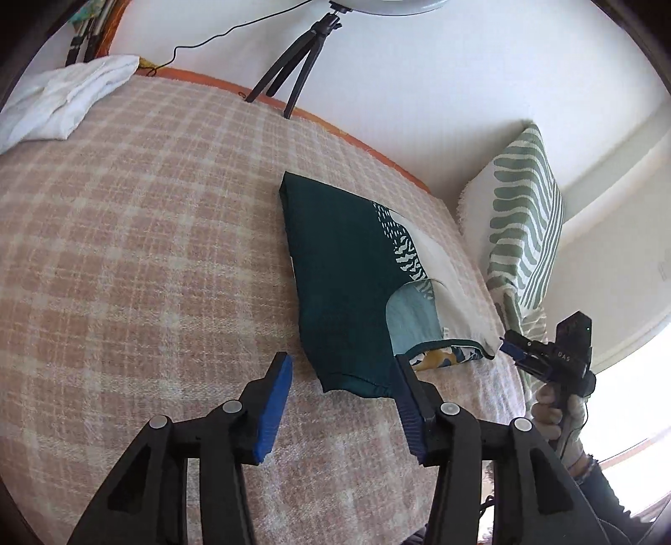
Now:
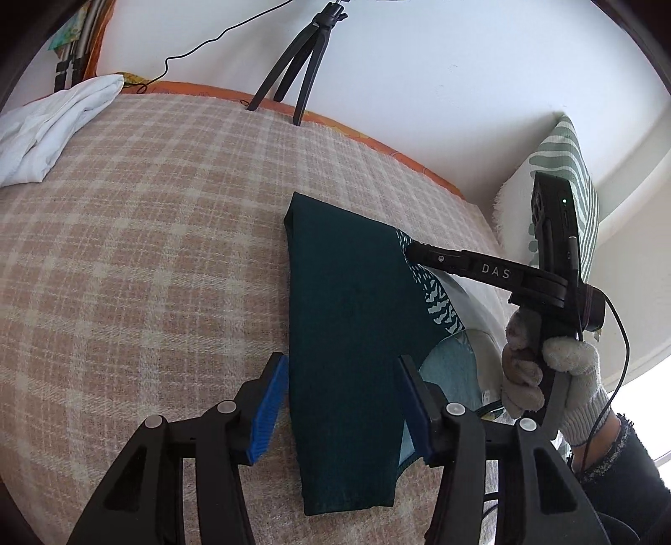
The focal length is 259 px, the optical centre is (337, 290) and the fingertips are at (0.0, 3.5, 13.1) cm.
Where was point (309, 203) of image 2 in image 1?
[300, 178]
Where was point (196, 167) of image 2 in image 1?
[208, 143]
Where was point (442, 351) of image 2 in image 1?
[405, 292]
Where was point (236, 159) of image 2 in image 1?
[240, 140]
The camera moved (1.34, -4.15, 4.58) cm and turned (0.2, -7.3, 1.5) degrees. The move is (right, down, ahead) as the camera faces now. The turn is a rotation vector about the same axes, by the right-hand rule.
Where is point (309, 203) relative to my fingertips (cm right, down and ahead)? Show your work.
Match in image 1: (300, 178)
Lens distortion: too large to triangulate
Estimated depth ≈ 20.9 cm
Right of the camera ≈ -2.3 cm
Down from the camera ≈ -7.3 cm
Offset = (right, down, depth) - fingertips = (-2.3, -7.3, 20.9) - (0.0, 3.5, 13.1) = (-2.3, -10.8, 7.8) cm
Between the fingers? no
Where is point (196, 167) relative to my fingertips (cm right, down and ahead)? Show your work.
Match in image 1: (208, 143)
Lens distortion: too large to triangulate
Estimated depth ≈ 18.4 cm
Right of the camera ≈ -12.4 cm
Down from the camera ≈ -10.9 cm
Offset = (right, down, depth) - fingertips = (-12.4, -10.9, 18.4) - (0.0, 3.5, 13.1) = (-12.4, -14.4, 5.3) cm
Between the fingers? no
